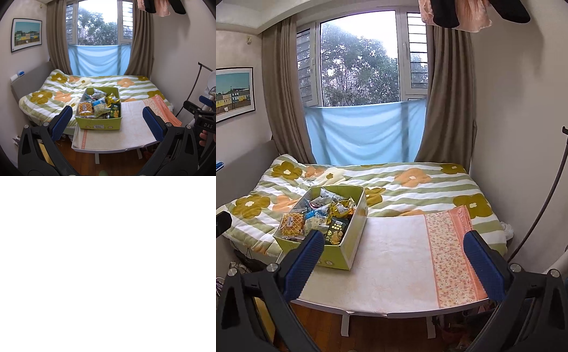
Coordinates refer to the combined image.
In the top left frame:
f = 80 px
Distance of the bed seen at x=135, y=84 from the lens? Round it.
134 centimetres
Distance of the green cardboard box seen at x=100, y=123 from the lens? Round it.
40 centimetres
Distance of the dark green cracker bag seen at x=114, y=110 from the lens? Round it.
44 centimetres
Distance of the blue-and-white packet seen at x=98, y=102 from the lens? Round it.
49 centimetres
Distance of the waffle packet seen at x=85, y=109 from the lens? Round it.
45 centimetres
